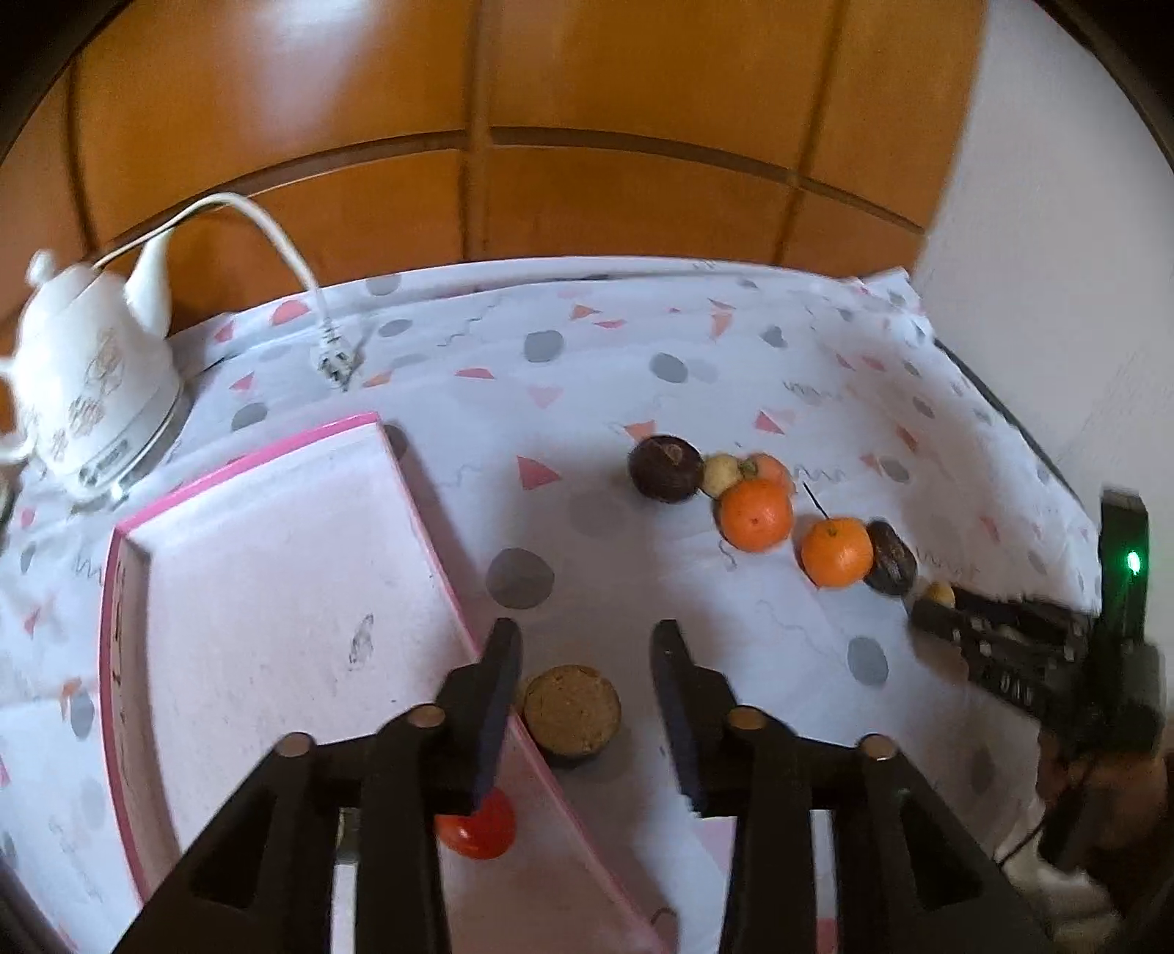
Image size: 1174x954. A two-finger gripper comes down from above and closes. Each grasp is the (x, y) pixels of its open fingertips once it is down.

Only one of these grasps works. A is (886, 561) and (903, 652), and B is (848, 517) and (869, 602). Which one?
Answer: B

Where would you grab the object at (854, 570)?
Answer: [[849, 506], [878, 623]]

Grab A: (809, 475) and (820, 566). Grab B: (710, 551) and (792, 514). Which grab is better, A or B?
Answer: B

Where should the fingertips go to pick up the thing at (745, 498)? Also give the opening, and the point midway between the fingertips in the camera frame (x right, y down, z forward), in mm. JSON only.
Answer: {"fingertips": [[589, 478], [705, 447]], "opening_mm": 83, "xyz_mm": [40, -29, 260]}

